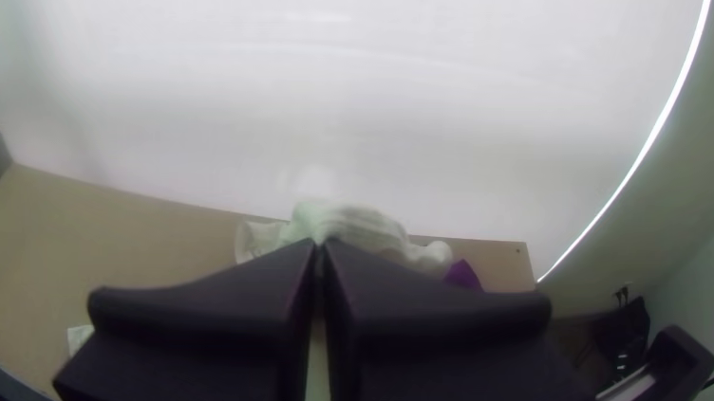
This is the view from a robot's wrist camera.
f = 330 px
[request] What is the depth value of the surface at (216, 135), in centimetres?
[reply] The depth is 53 centimetres.
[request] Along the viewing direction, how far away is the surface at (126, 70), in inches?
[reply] It's 17 inches away.
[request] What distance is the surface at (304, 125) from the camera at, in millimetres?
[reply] About 508 millimetres.
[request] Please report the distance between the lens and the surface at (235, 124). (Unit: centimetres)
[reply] Close to 52 centimetres.
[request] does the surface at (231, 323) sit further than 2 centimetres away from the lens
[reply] Yep.
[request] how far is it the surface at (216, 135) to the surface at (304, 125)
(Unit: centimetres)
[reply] Just about 17 centimetres.
